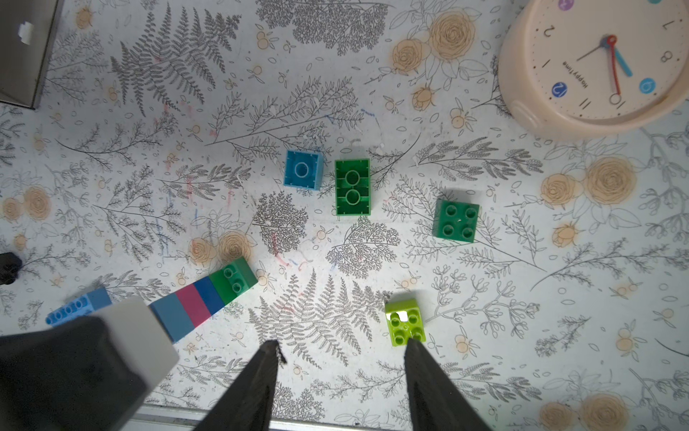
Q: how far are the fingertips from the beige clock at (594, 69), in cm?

25.8

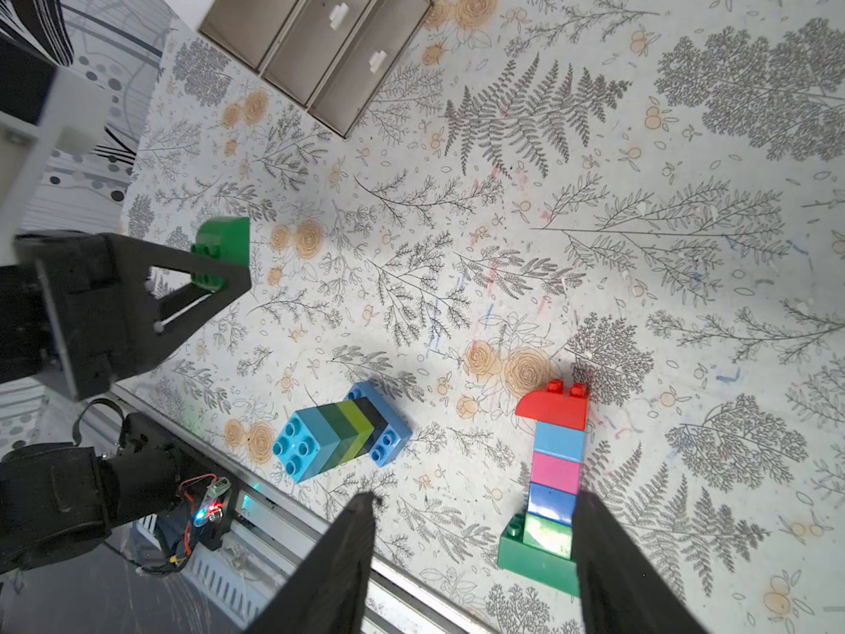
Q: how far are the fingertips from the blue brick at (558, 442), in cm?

17.0

